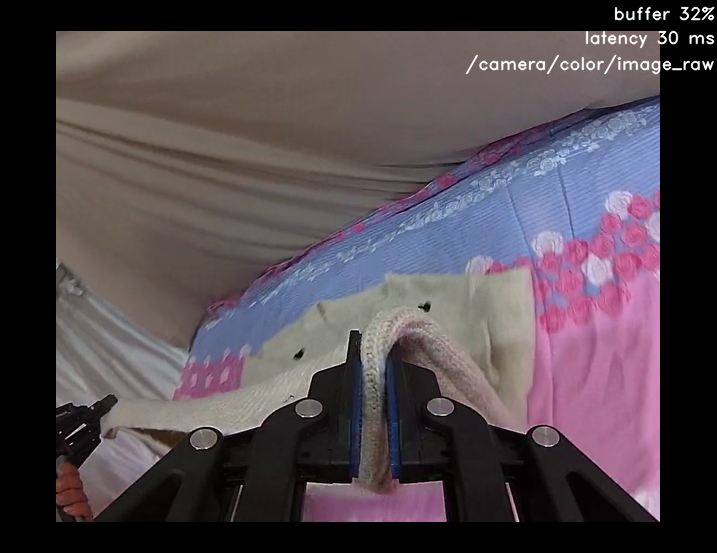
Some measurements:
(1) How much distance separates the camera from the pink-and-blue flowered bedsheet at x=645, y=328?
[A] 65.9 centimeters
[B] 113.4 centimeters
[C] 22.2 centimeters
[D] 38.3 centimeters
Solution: C
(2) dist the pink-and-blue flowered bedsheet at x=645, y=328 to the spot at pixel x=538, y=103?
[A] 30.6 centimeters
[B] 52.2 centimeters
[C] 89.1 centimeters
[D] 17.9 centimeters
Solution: A
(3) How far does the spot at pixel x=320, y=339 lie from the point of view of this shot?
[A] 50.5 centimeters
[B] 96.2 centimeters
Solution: A
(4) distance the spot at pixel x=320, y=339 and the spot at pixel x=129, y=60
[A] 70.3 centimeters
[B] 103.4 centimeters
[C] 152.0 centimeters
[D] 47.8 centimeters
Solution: D
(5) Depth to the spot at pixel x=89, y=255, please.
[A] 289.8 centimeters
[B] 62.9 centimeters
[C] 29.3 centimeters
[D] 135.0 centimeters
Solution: B
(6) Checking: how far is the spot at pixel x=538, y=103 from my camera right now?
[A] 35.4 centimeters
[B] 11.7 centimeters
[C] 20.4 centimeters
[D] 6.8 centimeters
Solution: A
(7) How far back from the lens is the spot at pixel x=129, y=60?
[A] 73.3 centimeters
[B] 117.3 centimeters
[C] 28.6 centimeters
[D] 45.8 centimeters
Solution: C
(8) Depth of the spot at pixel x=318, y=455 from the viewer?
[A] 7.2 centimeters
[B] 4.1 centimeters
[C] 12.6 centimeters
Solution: A
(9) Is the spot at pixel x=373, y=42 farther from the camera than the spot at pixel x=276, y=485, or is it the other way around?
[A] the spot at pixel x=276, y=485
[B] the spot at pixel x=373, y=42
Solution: B
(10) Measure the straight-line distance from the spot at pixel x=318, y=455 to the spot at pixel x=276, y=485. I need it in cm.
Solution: 1.5 centimeters
